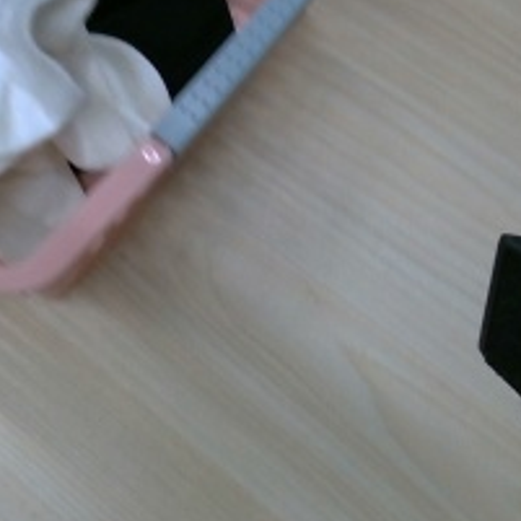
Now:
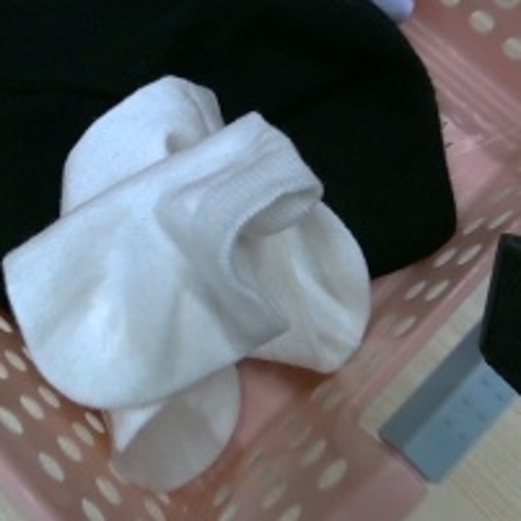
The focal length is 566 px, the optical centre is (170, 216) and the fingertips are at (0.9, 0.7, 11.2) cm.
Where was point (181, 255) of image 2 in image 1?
[8, 59]
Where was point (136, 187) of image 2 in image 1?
out of view
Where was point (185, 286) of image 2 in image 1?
[11, 80]
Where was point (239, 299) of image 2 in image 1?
[46, 71]
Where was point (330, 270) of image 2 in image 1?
[143, 103]
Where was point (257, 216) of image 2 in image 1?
[47, 5]
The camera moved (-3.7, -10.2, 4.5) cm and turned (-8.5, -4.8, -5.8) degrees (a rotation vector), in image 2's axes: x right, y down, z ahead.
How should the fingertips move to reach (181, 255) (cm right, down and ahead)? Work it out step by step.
In image 1: (8, 59)
Lens distortion: small
Without the rotation = (8, 59) rotated by (8.5, 4.8, 5.8) degrees = (72, -46)
Shift in y = -46 - 255 = -301 px
Pixels from centre = -46 - 216 = -262 px
Depth = (focal length * move down - pixels from centre * move ahead) / shift = (566 * (-10.2) - (-262) * 4.5) / (-301) = (-5773.2 - (-1179)) / (-301) = -4594.2 / (-301) = 15.3 cm
Right of the camera = (x - centre x) * depth / focal length = (181 - 170) * 15.3 / 566 = 0.3 cm
Down from the camera = (y - centre y) * depth / focal length = (255 - 216) * 15.3 / 566 = 1.1 cm
From the fingertips = (right, down, depth) - fingertips = (0.3, 1.1, 15.3) - (0.9, 0.7, 11.2) = (-0.6, 0.4, 4.1) cm
Between the fingers? no
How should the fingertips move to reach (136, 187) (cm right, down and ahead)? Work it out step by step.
In image 1: out of view, so can't triangulate
Depth by eye ~ 16.0 cm
Right of the camera = (x - centre x) * depth / focal length = (136 - 170) * 16.0 / 566 = -1.0 cm
Down from the camera = (y - centre y) * depth / focal length = (187 - 216) * 16.0 / 566 = -0.8 cm
From the fingertips = (right, down, depth) - fingertips = (-1.0, -0.8, 16.0) - (0.9, 0.7, 11.2) = (-1.9, -1.5, 4.8) cm
Between the fingers? no
